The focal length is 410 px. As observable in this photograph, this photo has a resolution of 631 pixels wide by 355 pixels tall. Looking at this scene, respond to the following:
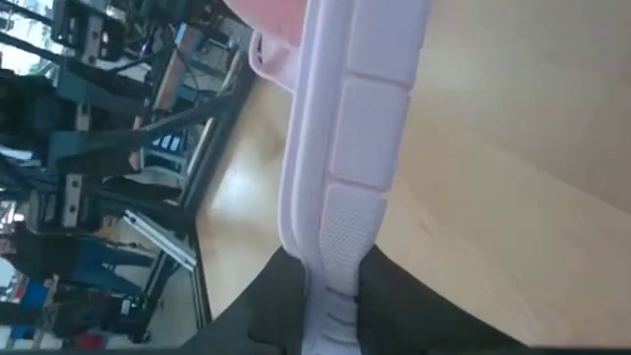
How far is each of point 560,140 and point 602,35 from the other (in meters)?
0.048

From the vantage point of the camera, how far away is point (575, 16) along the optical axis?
0.196m

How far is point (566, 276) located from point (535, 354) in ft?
0.496

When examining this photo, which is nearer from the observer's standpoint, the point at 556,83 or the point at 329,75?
the point at 329,75

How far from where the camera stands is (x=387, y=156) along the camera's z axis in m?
0.084

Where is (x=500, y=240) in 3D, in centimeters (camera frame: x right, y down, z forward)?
(8.5, 2.9, 19.2)

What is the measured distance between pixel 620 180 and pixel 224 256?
0.448 m

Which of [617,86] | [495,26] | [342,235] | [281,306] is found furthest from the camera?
[495,26]

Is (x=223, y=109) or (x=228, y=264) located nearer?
(x=228, y=264)

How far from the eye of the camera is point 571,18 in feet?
0.647

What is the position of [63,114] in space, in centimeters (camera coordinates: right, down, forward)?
(-20.3, -5.1, 31.8)

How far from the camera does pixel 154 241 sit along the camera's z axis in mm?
682

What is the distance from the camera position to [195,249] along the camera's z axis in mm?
662

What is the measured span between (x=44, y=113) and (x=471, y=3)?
0.321 meters

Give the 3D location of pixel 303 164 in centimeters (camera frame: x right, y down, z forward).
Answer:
(-0.3, -0.3, 8.5)

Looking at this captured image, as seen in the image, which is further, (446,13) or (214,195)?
(214,195)

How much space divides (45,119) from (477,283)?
0.328 metres

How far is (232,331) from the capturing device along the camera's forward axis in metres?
0.059

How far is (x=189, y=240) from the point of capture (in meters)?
0.705

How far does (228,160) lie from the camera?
2.098ft

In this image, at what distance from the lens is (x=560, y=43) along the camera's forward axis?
19.8cm

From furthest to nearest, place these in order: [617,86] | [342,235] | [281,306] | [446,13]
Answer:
[446,13]
[617,86]
[342,235]
[281,306]

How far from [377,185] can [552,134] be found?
0.138 meters
